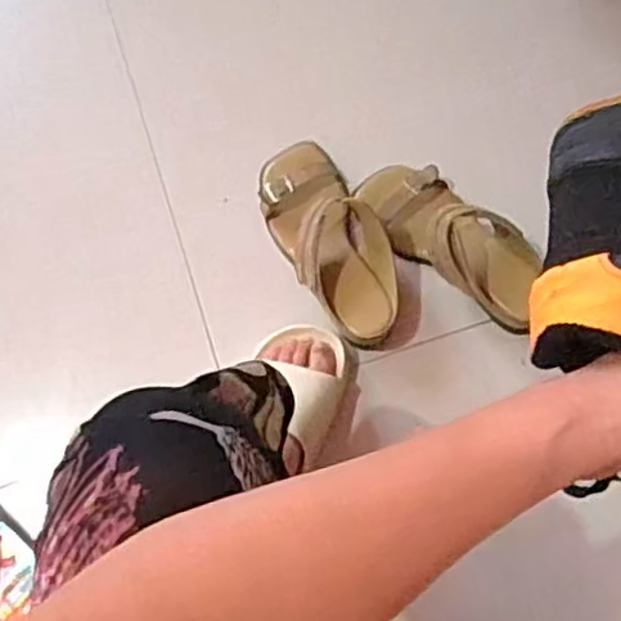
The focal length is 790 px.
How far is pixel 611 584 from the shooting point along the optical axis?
778 mm

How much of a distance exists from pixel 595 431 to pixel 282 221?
594 millimetres

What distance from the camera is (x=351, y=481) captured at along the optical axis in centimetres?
28.5

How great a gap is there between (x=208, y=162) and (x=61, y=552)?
64.5cm

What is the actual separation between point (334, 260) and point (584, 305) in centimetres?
48.8

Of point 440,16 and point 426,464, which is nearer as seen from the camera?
point 426,464

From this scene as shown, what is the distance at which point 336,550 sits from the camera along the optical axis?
0.279 meters

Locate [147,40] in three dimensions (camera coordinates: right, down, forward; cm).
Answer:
(-19.5, -32.4, 95.4)

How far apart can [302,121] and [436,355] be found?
35.1 centimetres

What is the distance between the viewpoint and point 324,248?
0.791m

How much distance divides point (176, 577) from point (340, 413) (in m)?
0.526

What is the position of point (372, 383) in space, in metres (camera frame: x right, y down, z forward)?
(0.065, 0.076, 0.817)

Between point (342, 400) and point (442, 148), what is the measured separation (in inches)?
14.61

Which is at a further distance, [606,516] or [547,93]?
[547,93]

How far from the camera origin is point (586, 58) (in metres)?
0.948

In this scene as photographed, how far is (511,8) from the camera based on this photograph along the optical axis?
97.8 cm

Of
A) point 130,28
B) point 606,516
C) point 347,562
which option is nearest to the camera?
point 347,562

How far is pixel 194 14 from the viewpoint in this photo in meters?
0.993

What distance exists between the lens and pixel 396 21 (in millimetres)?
1020

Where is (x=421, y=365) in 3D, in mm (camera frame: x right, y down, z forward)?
(116, 58, 823)

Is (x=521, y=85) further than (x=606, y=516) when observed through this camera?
Yes

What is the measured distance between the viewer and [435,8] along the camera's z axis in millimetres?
1012

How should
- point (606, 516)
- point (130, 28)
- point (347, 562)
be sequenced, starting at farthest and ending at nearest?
point (130, 28)
point (606, 516)
point (347, 562)
